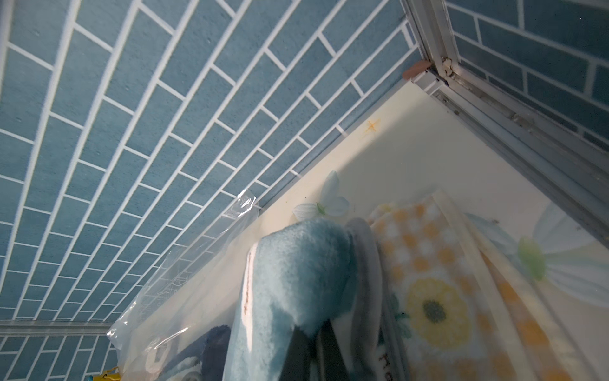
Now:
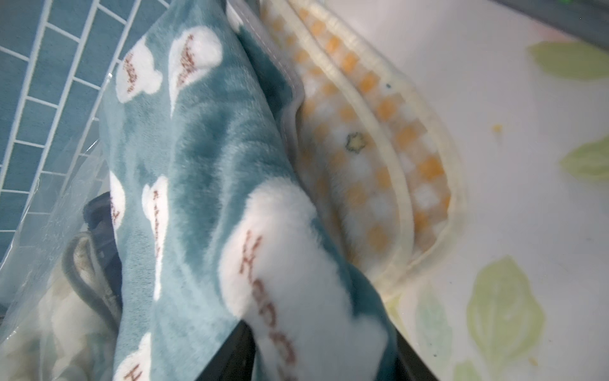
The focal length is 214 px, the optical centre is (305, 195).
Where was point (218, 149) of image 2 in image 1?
out of view
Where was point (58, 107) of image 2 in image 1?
[200, 207]
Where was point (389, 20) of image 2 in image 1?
out of view
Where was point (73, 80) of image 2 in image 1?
[218, 193]
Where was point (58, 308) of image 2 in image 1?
out of view
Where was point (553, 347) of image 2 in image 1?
out of view
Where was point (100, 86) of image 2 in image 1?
[234, 197]
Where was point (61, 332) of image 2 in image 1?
out of view
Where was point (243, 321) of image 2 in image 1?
moved
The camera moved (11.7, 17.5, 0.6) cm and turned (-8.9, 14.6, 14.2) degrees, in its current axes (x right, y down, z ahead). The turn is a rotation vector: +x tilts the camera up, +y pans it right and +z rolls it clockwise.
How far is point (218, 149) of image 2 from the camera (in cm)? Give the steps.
Match in image 1: out of view, so can't triangulate
Estimated depth ≈ 11.2 cm
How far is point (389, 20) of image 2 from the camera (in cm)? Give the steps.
Match in image 1: out of view, so can't triangulate
Estimated depth ≈ 16.6 cm
